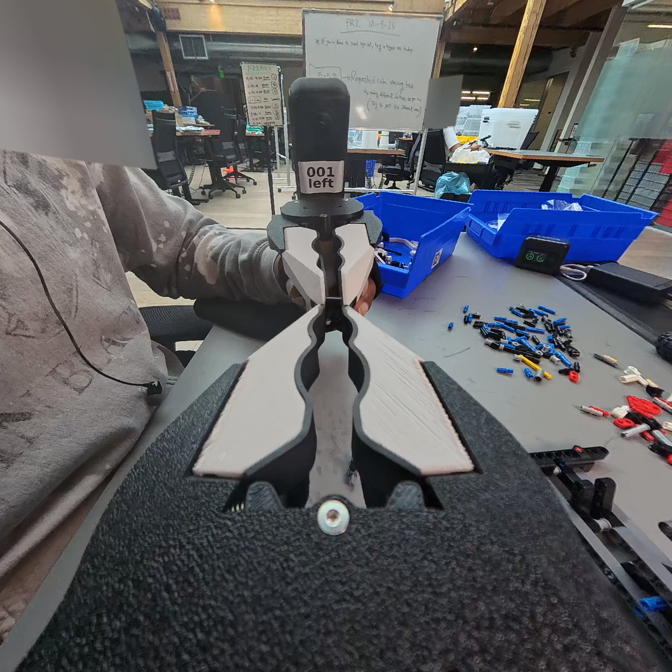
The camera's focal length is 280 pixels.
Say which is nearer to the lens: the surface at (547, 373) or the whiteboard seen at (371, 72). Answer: the surface at (547, 373)
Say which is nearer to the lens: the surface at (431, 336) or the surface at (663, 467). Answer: the surface at (663, 467)
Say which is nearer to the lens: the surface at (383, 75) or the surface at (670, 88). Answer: the surface at (383, 75)
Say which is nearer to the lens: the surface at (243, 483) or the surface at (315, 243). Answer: the surface at (243, 483)
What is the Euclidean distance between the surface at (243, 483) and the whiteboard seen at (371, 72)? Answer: 2.665 metres
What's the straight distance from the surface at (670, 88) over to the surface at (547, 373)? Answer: 5.966 metres
